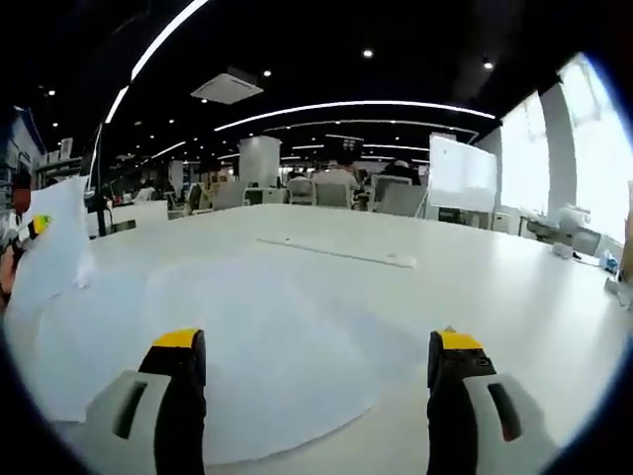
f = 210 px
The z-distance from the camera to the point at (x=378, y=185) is 207.0 cm.
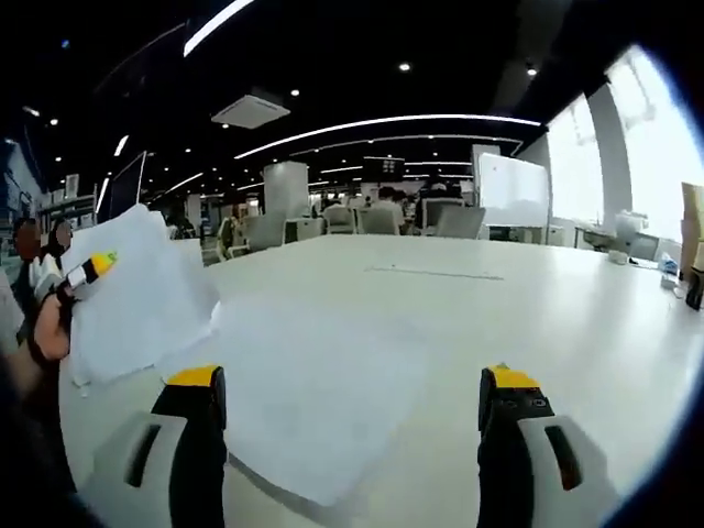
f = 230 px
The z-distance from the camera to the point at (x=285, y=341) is 22.4 cm.
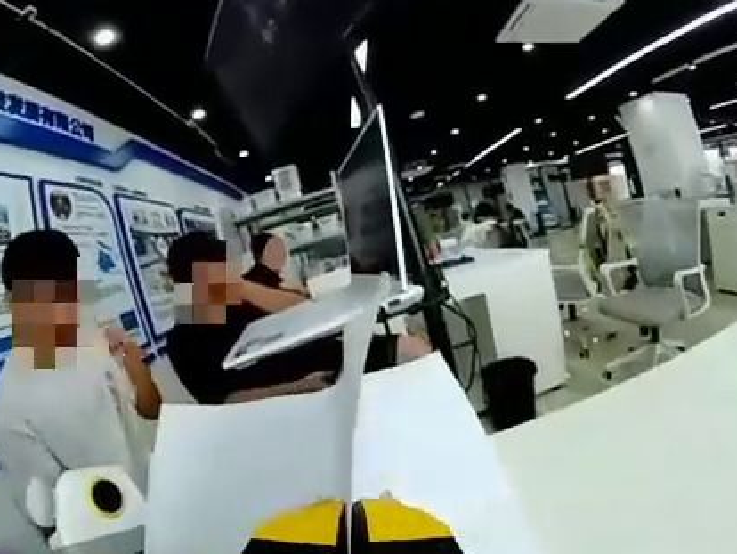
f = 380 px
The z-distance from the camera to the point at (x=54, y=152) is 149.5 cm.
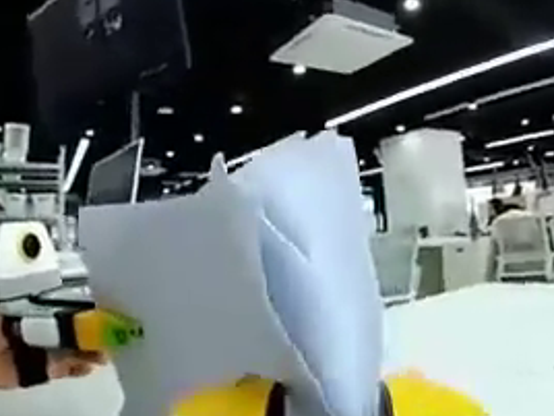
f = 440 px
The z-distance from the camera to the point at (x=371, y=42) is 339.9 cm.
